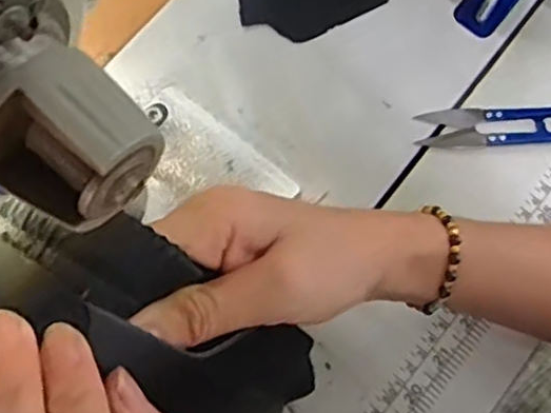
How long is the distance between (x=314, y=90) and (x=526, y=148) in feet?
0.437

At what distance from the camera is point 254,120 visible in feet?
1.400

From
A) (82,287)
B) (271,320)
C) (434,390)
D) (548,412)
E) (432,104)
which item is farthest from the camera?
(548,412)

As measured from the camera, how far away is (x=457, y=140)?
0.414 metres

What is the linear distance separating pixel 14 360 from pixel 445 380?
24.7cm

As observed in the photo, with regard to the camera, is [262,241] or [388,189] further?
[388,189]

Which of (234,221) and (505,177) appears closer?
(234,221)

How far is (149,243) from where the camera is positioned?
23.0cm

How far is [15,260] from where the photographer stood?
0.727ft

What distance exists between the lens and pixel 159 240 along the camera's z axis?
23.2cm

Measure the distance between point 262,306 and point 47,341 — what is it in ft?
0.221

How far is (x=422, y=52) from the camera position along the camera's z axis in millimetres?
431

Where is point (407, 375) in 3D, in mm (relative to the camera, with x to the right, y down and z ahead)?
(73, 93, 386)

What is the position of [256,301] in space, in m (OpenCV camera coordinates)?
(-0.006, 0.032, 0.241)

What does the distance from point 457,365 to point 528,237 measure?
9.6 cm

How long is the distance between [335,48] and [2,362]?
0.942 ft

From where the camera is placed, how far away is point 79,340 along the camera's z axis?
0.694 ft

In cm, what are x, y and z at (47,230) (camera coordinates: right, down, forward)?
(-6.8, 0.7, 22.7)

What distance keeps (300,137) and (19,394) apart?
10.11 inches

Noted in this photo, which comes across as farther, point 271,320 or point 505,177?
point 505,177

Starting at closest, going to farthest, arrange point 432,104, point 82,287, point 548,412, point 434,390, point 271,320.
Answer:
1. point 82,287
2. point 271,320
3. point 434,390
4. point 432,104
5. point 548,412

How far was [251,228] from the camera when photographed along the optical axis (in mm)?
246

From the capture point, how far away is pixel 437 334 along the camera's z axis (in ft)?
1.279
